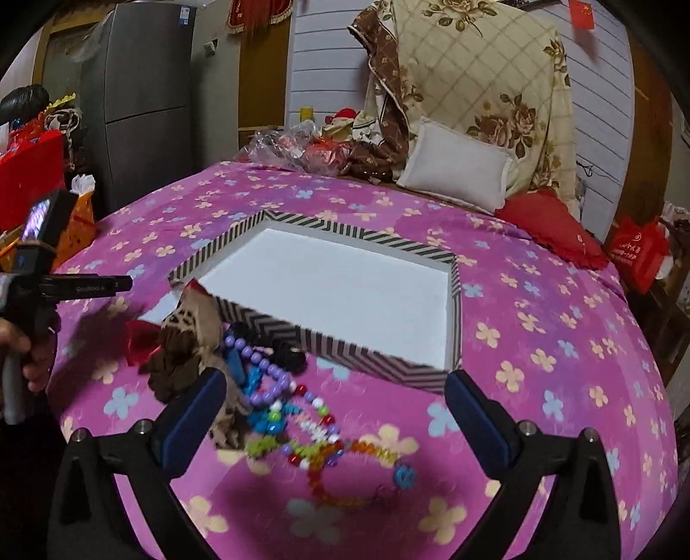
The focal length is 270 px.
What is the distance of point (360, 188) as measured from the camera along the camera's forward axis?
2.374 feet

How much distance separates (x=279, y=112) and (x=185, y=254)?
1188 mm

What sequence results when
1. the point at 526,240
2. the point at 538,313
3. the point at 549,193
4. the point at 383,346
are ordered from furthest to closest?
the point at 549,193 > the point at 526,240 > the point at 538,313 > the point at 383,346

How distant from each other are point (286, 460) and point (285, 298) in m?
0.190

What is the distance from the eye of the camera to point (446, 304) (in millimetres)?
323

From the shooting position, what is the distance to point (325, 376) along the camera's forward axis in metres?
0.234

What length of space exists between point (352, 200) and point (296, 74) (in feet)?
3.309

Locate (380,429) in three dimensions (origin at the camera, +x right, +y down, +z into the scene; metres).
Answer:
(0.039, 0.111, 0.194)

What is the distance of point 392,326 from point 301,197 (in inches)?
17.55

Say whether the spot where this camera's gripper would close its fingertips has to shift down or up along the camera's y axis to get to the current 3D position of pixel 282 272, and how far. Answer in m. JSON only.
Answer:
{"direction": "up", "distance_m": 0.067}

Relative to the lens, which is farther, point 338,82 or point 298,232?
point 338,82

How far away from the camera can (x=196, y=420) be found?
0.249ft

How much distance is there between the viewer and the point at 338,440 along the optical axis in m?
0.176

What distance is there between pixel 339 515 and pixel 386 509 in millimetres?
34

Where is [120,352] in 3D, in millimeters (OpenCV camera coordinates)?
(-241, 66, 222)

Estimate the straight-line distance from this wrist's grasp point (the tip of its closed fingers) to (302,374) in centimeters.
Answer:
11.5

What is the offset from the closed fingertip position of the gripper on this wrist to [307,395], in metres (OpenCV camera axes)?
(-0.022, 0.048, 0.079)

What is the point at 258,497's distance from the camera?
0.142 meters

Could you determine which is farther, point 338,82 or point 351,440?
point 338,82

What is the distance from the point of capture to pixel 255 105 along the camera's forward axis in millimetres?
1160

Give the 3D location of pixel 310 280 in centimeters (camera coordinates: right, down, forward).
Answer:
(-2.9, -1.9, 34.4)

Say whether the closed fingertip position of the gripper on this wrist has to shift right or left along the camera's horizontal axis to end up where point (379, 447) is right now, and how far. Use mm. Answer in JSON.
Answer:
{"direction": "right", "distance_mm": 36}

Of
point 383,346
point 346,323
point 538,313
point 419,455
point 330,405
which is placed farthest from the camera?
point 538,313

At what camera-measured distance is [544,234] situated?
0.560 meters

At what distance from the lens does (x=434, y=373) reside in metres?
0.203

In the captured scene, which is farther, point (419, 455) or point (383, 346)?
point (383, 346)

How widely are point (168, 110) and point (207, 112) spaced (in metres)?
0.450
